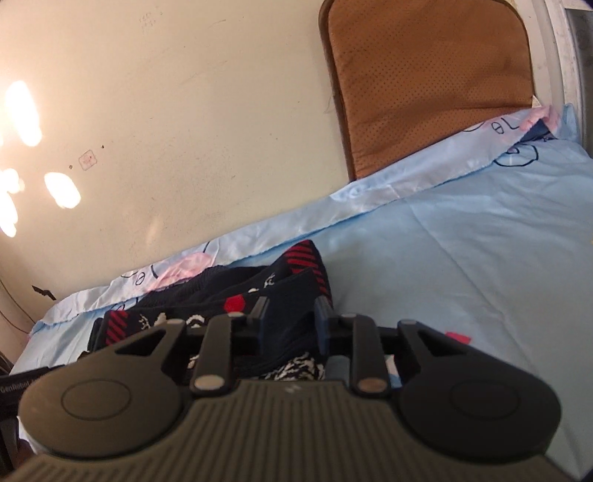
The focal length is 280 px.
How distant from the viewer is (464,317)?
16.7 cm

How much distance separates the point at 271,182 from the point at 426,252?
0.186 meters

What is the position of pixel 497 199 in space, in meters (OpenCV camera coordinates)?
(0.212, -0.044, 0.236)

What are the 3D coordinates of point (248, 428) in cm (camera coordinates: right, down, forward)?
(-0.9, 3.5, 4.4)

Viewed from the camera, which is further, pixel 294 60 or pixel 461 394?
pixel 294 60

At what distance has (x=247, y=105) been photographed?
26.4 cm

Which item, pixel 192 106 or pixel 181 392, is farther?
pixel 192 106

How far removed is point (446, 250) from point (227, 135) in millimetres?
248

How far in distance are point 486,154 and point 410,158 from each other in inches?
3.97

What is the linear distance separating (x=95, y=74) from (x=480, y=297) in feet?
1.437

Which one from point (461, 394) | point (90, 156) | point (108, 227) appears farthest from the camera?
point (108, 227)

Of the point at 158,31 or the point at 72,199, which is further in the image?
the point at 72,199

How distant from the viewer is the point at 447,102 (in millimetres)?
254

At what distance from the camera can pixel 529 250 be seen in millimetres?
178

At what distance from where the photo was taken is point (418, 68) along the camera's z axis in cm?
23.1

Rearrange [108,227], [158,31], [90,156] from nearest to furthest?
[158,31] < [90,156] < [108,227]

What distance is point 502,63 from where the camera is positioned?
0.220 meters

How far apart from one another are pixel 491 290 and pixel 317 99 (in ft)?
0.801

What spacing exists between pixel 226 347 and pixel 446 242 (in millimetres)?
225

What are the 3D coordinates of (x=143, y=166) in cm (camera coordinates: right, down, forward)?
(-18.2, -8.9, 28.6)

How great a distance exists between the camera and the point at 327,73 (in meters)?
0.250

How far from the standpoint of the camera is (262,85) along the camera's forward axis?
0.831ft

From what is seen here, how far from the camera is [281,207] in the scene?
336mm
